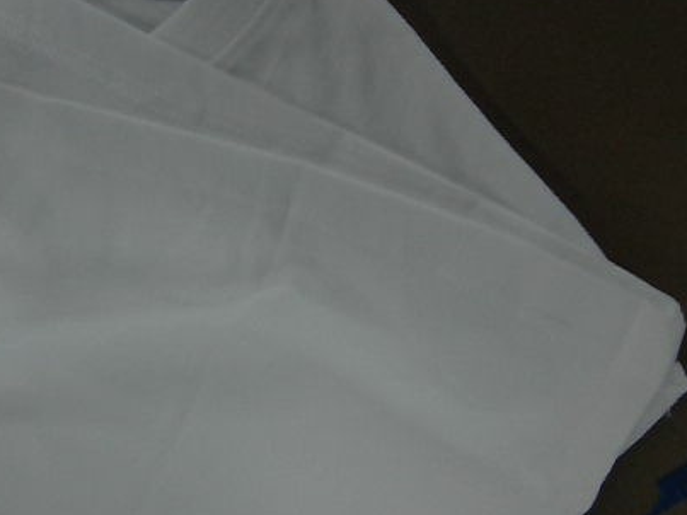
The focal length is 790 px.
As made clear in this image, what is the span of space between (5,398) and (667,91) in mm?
262

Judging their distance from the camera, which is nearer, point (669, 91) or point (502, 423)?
point (669, 91)

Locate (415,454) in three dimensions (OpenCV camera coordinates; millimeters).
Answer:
(24, 68, 276)

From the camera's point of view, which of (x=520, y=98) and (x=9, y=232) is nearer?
(x=520, y=98)

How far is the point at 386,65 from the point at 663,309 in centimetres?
11.5

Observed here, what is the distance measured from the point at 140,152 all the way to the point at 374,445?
0.432ft

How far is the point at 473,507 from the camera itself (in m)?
0.272

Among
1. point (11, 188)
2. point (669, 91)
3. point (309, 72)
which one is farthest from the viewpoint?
point (11, 188)

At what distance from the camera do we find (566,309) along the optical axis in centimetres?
25.4

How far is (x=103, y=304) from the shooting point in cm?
28.9

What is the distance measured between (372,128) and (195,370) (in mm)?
110

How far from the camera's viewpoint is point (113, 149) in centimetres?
27.6

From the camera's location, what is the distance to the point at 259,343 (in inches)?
11.03

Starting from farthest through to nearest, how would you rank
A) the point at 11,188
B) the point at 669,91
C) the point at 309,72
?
the point at 11,188, the point at 309,72, the point at 669,91

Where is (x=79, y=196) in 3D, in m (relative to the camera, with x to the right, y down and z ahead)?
(-0.095, -0.022, 0.280)

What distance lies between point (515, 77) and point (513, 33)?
0.014m

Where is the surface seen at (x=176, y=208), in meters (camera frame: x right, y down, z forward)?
(-0.059, -0.017, 0.273)

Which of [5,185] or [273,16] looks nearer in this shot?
[273,16]

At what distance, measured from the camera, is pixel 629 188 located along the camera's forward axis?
247 millimetres

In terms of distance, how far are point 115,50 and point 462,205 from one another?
0.131 meters

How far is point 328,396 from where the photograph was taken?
0.281 meters

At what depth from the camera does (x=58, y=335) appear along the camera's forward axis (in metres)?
0.296

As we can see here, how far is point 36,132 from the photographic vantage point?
27.7 centimetres
